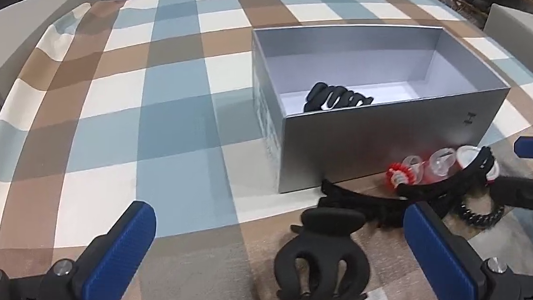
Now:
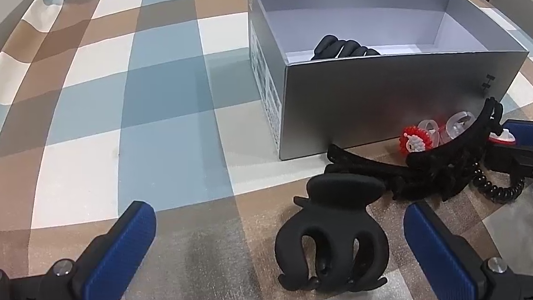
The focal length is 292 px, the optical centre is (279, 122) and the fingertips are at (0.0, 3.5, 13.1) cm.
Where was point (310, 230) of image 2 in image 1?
[303, 253]
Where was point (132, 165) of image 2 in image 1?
[147, 194]
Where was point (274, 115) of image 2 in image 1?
[274, 154]
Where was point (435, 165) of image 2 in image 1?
[419, 195]
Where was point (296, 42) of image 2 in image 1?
[295, 83]
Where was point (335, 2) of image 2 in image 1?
[331, 47]
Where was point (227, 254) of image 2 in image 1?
[232, 273]
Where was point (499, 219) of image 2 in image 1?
[478, 242]
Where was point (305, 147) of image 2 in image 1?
[301, 182]
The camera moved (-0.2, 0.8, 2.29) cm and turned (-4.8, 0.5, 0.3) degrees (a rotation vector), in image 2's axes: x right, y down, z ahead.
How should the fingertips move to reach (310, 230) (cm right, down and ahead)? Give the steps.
Match in image 1: (303, 253)
Lens distortion: too large to triangulate
Depth by eye ≈ 10.6 cm
Right of the camera ≈ 1.2 cm
Down from the camera ≈ 4.1 cm
Offset = (right, down, depth) - fingertips = (1.2, 4.1, 10.6) - (0.0, 3.5, 13.1) = (1.2, 0.6, -2.5) cm
Between the fingers? maybe
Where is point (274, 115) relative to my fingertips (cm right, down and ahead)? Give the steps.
Match in image 1: (274, 154)
Lens distortion: small
Without the rotation = (274, 154) rotated by (4.8, -0.5, -0.3) degrees = (272, 129)
Disparity in y = 129 - 115 = 14 px
Pixels from centre = 129 - 122 = 7 px
Depth = (focal length · move down - pixels from centre · move ahead) / disparity = (292 · 0.8 - 7 · 2.29) / 14 = (233.6 - 16.03) / 14 = 217.57 / 14 = 15.5 cm
Right of the camera = (x - centre x) · depth / focal length = (274 - 279) · 15.5 / 292 = -0.3 cm
Down from the camera = (y - centre y) · depth / focal length = (115 - 122) · 15.5 / 292 = -0.4 cm
Offset = (right, down, depth) - fingertips = (-0.3, -0.4, 15.5) - (0.0, 3.5, 13.1) = (-0.3, -3.9, 2.4) cm
Between the fingers? no
